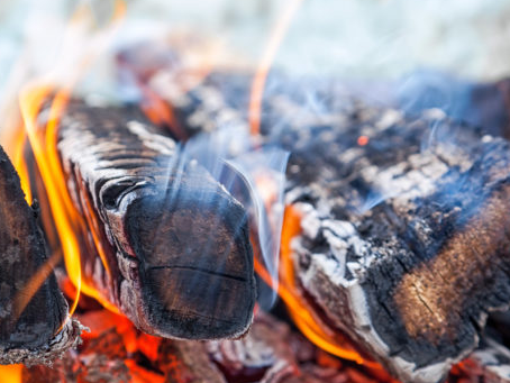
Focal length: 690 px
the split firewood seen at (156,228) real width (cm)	8.6
